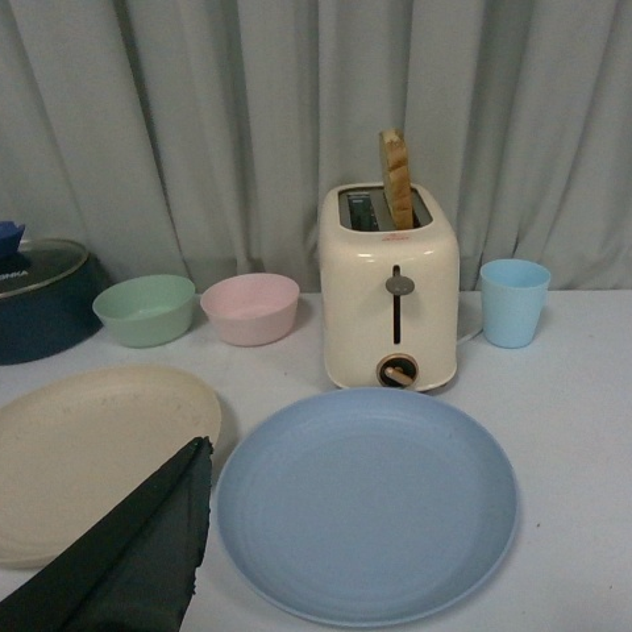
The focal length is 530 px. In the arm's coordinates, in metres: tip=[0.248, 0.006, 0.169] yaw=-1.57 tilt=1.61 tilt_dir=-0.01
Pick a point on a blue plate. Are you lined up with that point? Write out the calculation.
Blue plate: at (369, 503)
Spot straight below the gripper: below the picture
Gap right in the picture ≈ -0.009 m
Gap up in the picture ≈ 0.217 m
Picture right, in the arm's axes = (cos(yaw), sin(yaw)) = (cos(-1.57), sin(-1.57)) = (0.001, -1.000)
Picture up, in the arm's axes = (-sin(yaw), cos(yaw)) = (1.000, 0.001)
Move = gap right * picture right + gap up * picture up = -0.009 * (0.001, -1.000) + 0.217 * (1.000, 0.001) = (0.217, 0.009) m
New position = tip + move = (0.248, 0.006) + (0.217, 0.009) = (0.465, 0.015) m
Length of the move = sqrt(0.217^2 + 0.009^2) = 0.217 m
Lined up (within 0.02 m)? 0.217 >= 0.02, so no
